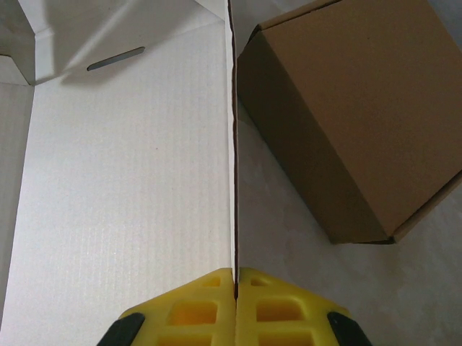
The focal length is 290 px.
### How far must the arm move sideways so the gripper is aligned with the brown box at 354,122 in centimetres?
Best guess: 7.4 cm to the right.

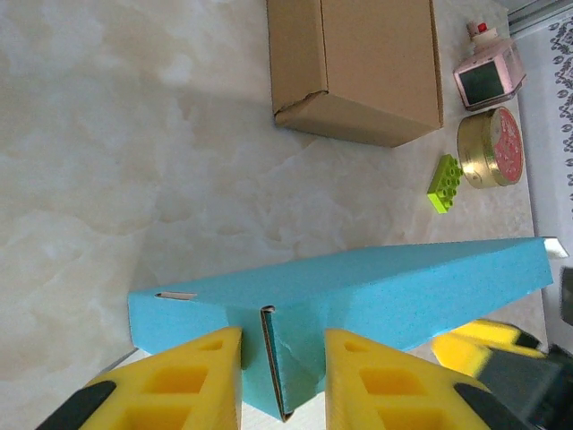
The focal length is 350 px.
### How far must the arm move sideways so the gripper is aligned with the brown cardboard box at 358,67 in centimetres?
Best guess: 5.1 cm to the right.

